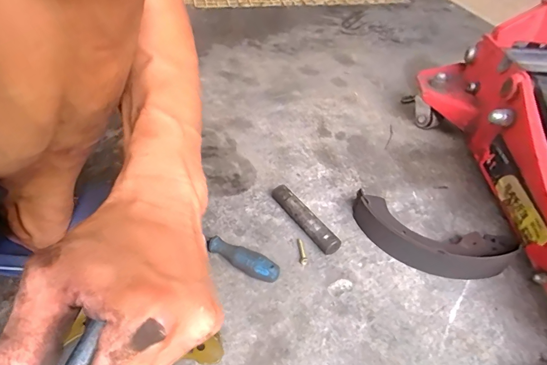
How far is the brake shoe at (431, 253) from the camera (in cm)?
45.8
